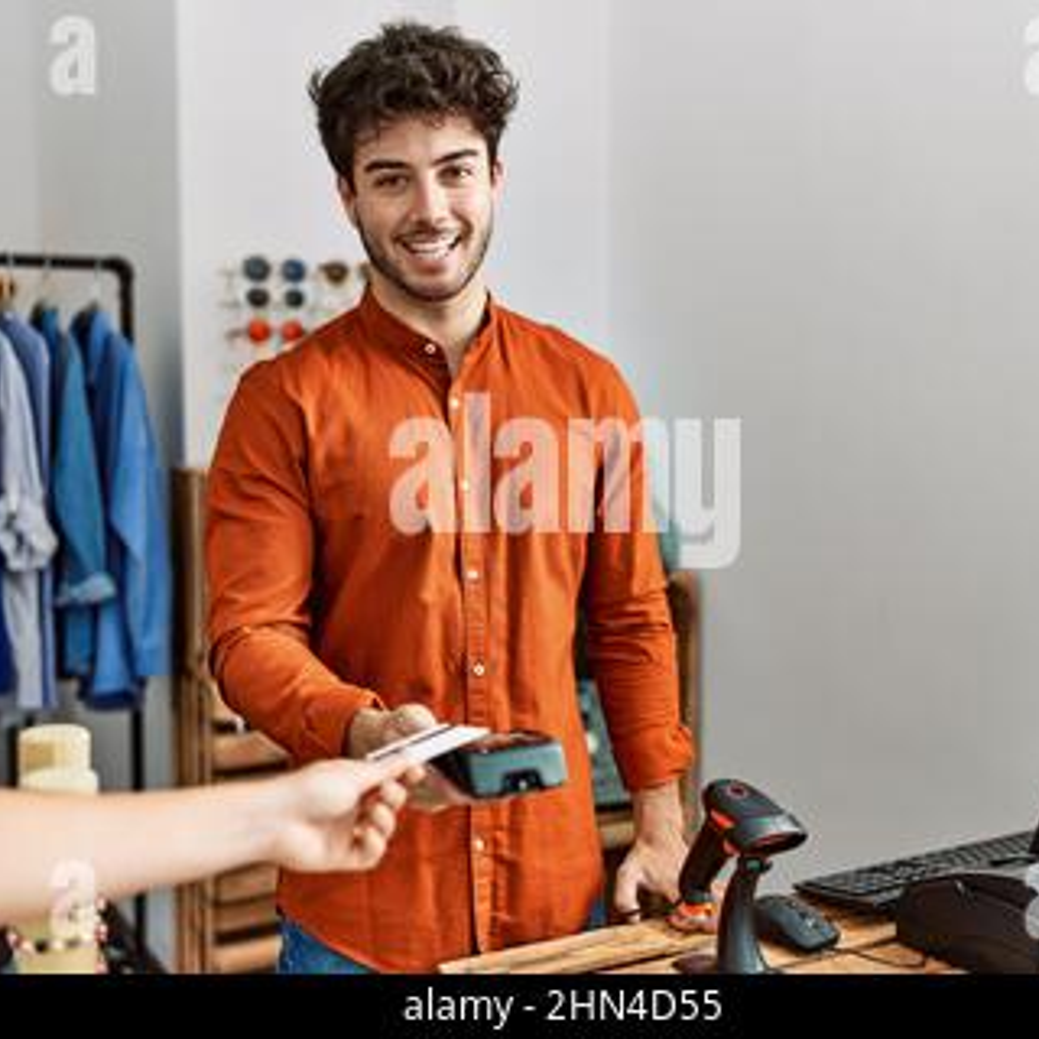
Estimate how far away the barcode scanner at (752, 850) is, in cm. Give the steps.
Edge pixels: (749, 782), (697, 972)
Physical span ≈ 17.6 cm
Apparent span = sqrt((749 - 697)^2 + (972 - 782)^2) = 197 px
Focal length ≈ 1410 px
Depth = focal length * physical span / apparent span = 1410 * 17.6 / 197 = 126.0 cm
